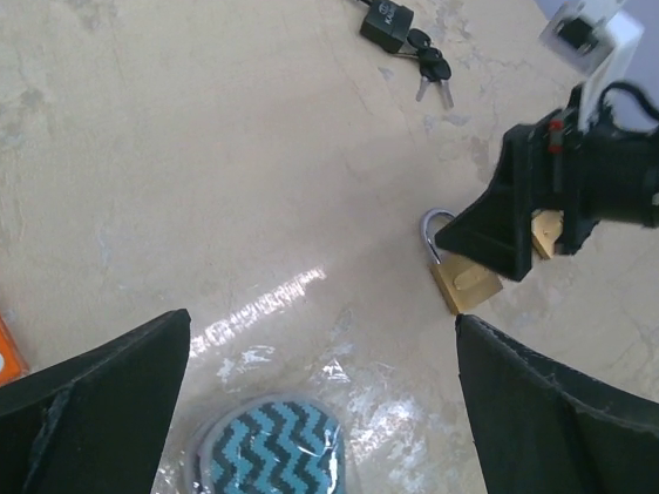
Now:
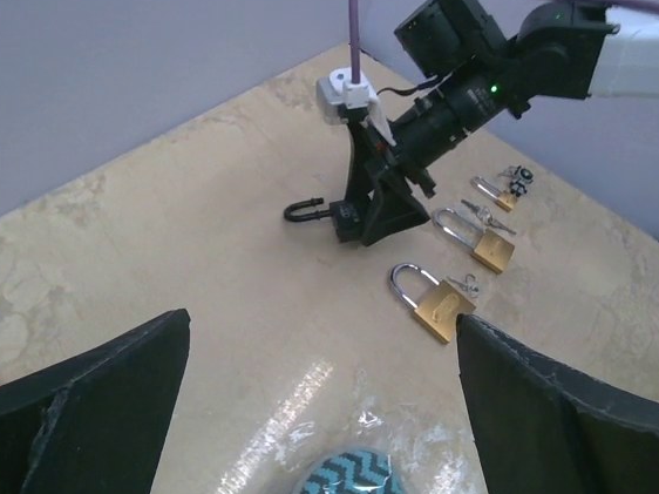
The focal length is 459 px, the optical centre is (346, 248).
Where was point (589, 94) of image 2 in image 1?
moved
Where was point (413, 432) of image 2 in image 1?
[380, 398]
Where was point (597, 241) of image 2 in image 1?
out of view
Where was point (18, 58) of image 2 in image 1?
out of view
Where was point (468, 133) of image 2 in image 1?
moved
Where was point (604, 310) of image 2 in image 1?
[641, 341]
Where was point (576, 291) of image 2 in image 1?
[620, 310]
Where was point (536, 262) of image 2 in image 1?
[590, 261]
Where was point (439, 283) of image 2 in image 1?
hidden
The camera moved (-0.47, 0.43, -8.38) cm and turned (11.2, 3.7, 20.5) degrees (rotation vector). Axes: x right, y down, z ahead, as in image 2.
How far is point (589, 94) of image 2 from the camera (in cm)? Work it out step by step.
In image 1: it moved, so can't triangulate
Depth by eye ≈ 37.4 cm
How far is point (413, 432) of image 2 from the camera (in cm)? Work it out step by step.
In image 1: (380, 398)
Lens distortion: small
Corrected for the turn = (380, 398) rotated by (-11.2, -3.7, -20.5) degrees = (423, 483)
Shift in y = 483 - 432 = 51 px
Pixels from centre = 483 - 248 = 235 px
Depth = (focal length × move down - pixels from centre × move ahead) / shift = (459 × 0.43 - 235 × (-8.38)) / 51 = (197.37 - (-1969.3)) / 51 = 2166.67 / 51 = 42.5 cm
